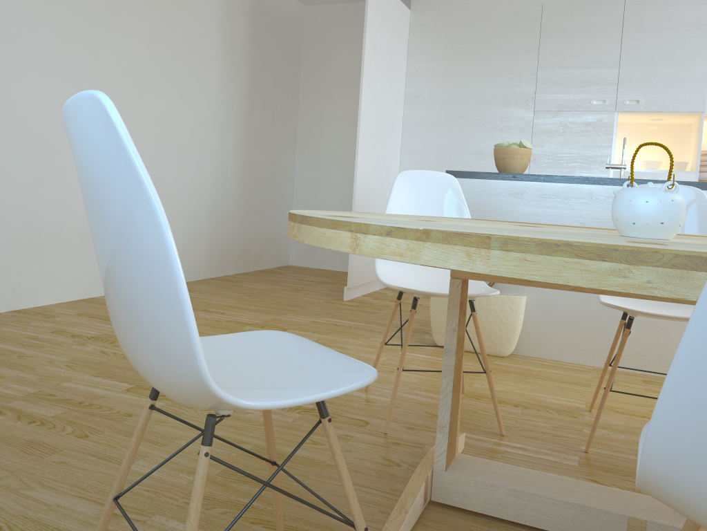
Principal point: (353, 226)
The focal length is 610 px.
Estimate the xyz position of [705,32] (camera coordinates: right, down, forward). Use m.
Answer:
(2.55, -1.40, 4.43)

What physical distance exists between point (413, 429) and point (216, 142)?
11.9 feet

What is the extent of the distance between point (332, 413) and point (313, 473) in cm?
48

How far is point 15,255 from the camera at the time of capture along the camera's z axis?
136 inches

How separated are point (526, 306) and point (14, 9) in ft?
10.5

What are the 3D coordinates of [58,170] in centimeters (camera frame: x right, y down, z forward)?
(-178, -34, 368)

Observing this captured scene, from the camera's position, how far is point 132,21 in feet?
13.6

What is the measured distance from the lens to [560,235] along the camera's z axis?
1193mm

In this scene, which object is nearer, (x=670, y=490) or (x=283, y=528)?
(x=670, y=490)

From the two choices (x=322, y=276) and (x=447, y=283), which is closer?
(x=447, y=283)

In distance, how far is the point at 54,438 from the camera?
1.82 metres

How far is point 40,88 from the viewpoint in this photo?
3.52m

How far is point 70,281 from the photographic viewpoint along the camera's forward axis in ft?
12.6

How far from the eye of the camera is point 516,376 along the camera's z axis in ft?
9.20

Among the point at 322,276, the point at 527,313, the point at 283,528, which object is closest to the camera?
the point at 283,528

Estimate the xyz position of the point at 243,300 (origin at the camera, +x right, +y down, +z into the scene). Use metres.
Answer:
(-0.77, 0.51, 4.26)

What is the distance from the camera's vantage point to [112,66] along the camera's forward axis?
4012 mm

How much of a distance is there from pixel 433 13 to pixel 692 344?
503cm

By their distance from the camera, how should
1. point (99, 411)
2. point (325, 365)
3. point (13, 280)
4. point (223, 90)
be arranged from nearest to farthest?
point (325, 365) < point (99, 411) < point (13, 280) < point (223, 90)

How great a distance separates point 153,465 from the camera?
1686 millimetres

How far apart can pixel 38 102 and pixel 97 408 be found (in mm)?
2180

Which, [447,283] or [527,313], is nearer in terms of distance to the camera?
[447,283]

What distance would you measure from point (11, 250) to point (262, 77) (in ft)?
9.63
